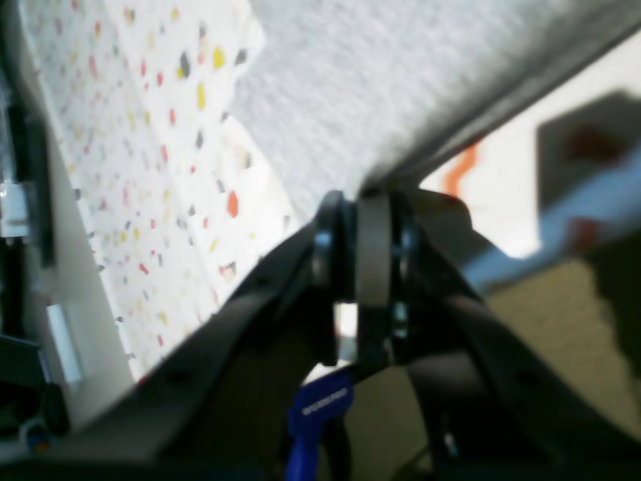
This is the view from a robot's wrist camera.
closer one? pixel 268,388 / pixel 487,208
Should be pixel 268,388.

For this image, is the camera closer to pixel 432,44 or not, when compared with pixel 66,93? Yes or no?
Yes

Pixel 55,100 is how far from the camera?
That's 49.4 cm.

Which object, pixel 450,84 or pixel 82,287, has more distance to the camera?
Pixel 82,287 is more distant.

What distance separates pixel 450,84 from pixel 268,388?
Looks like 8.7 cm.

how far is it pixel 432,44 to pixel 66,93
approx 46.0 cm

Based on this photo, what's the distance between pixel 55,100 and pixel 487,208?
I'd say 53.8 cm.

